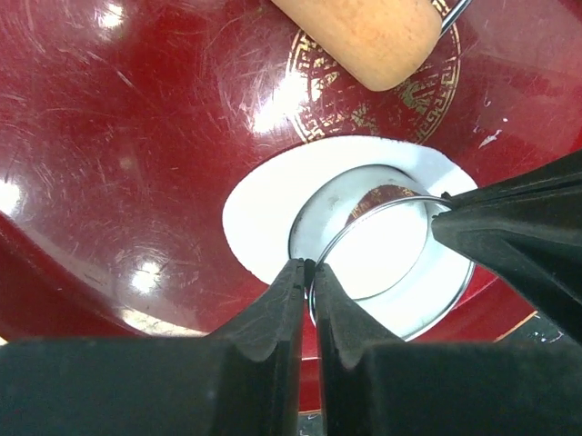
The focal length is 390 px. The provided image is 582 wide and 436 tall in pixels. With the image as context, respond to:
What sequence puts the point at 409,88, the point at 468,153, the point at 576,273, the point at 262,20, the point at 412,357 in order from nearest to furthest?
the point at 412,357, the point at 576,273, the point at 262,20, the point at 409,88, the point at 468,153

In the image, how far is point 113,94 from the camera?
0.123m

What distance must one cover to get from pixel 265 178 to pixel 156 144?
0.130ft

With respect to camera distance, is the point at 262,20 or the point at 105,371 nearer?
the point at 105,371

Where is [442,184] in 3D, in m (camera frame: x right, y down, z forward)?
(0.067, -0.015, 0.171)

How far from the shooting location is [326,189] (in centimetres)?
15.5

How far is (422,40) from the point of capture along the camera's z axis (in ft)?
0.353

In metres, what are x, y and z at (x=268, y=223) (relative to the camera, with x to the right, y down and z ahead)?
(-0.009, 0.002, 0.158)

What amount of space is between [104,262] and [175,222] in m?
0.031

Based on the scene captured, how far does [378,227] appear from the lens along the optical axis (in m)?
0.161

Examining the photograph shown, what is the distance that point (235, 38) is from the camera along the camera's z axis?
0.407 ft

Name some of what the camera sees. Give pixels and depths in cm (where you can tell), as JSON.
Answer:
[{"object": "dough", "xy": [255, 206], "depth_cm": 15.3}, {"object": "metal ring", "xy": [362, 195]}]

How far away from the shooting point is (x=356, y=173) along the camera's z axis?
0.155m

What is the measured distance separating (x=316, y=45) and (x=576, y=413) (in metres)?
0.126

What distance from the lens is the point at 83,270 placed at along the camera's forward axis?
148 mm

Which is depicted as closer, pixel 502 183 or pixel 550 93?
pixel 502 183

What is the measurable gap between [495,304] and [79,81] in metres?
0.213

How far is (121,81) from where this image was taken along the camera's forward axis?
0.400ft
